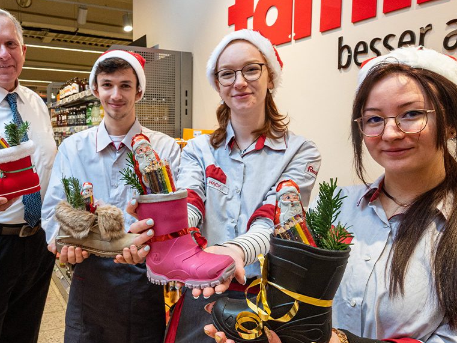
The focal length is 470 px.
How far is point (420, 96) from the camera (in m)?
0.784
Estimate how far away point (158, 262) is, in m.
0.888
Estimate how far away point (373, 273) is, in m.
0.827
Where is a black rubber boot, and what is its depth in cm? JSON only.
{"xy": [293, 279], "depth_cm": 67.3}
